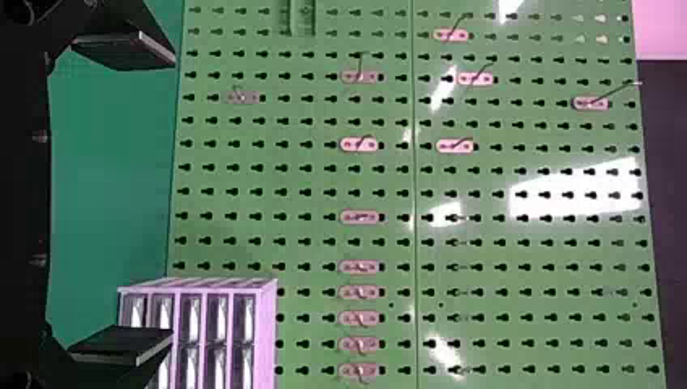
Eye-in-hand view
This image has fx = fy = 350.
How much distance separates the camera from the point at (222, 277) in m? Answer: 0.680 metres
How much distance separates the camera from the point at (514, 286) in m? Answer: 0.700 metres
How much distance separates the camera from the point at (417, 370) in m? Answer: 0.678 metres
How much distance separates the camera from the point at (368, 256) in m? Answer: 0.700 metres
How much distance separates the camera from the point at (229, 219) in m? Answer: 0.701 metres
